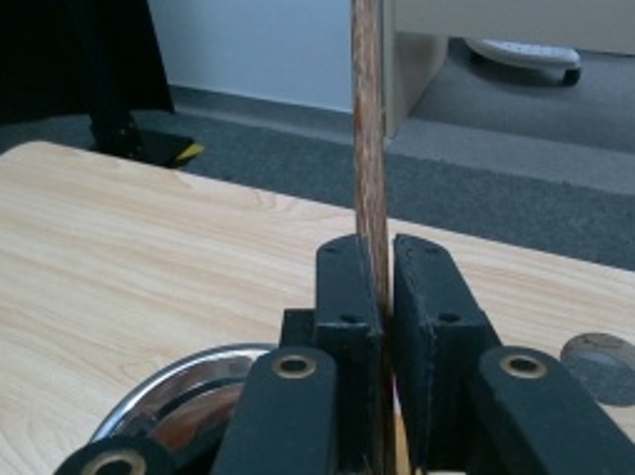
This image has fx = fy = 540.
[INFO] lens-to-surface at (272, 38) distance: 1.57 metres
[INFO] the surface at (185, 138) to the surface at (596, 302) dist: 1.54 metres
[INFO] nearer to lens (the surface at (185, 138) / the surface at (596, 302)): the surface at (596, 302)
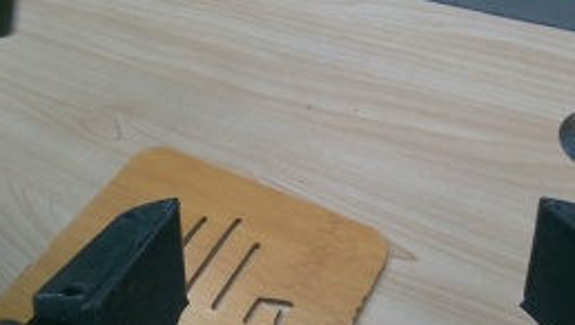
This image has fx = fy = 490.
[INFO] lens-to-surface at (179, 161) distance: 0.25 metres
[INFO] the board seen at (223, 297) to the surface at (190, 266) dist: 0.02 metres
[INFO] nearer to lens (the surface at (382, 152) / the board seen at (223, 297)): the board seen at (223, 297)
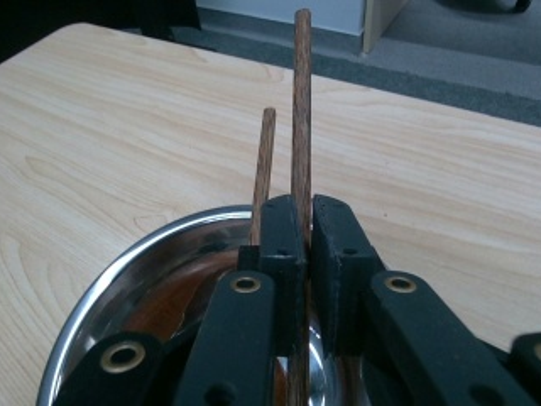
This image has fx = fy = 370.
[INFO] lens-to-surface at (193, 151) distance: 0.27 metres
[INFO] the surface at (431, 85) to the surface at (330, 293) dist: 1.34 metres
[INFO] nearer to lens (the surface at (431, 85) / the surface at (19, 361)): the surface at (19, 361)
